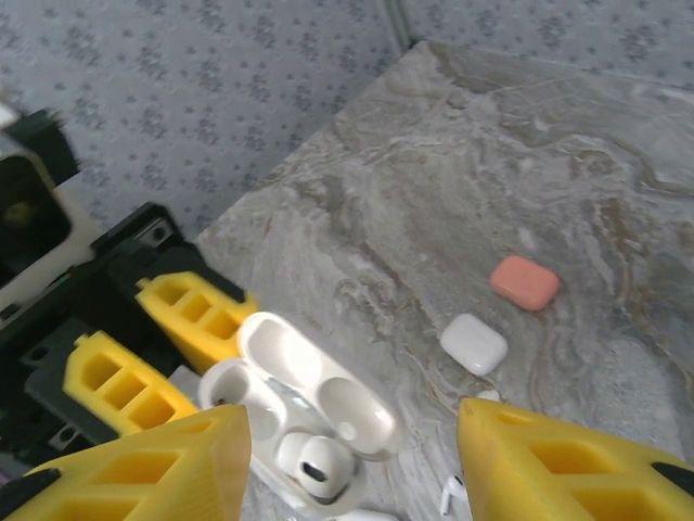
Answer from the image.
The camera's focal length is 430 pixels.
lateral correction for the closed white case near x=474, y=343: right by 11.4 cm
gripper tip distance to the loose earbud near x=450, y=495: 31.1 cm
the closed white case near x=474, y=343 forward distance from tips along the gripper's axis: 24.9 cm
